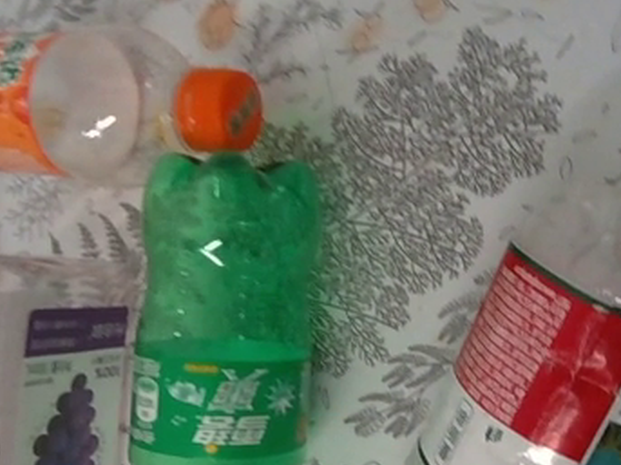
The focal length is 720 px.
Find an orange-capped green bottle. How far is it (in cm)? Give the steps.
Location: (223, 351)
Edges: (136, 342), (311, 354)
Apparent span = √((311 − 136)² + (354 − 342)²) = 175 px
Real span ≈ 5.8 cm
Depth = focal length × real span / apparent span = 720 × 5.8 / 175 = 23.9 cm
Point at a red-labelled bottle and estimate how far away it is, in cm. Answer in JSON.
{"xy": [567, 370], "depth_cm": 17.2}
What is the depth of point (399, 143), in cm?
26.5
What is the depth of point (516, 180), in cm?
24.8
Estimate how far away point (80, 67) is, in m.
0.259
